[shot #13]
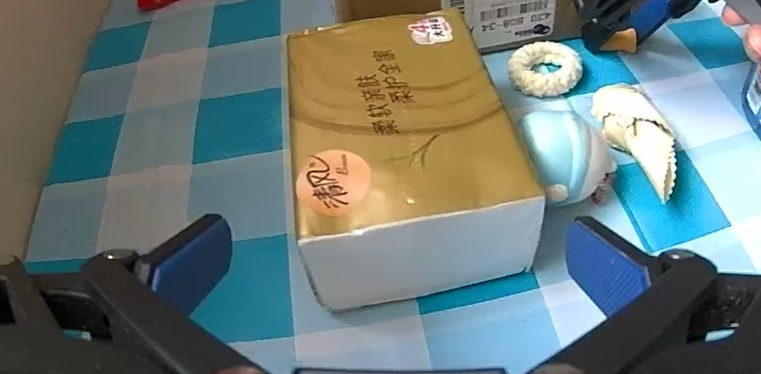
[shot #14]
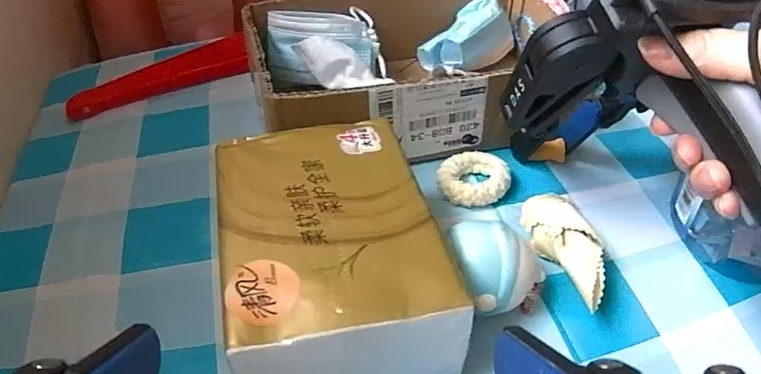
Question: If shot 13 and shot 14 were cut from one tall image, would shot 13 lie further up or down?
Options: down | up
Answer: down

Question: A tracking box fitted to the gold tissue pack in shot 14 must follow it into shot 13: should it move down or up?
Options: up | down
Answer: up

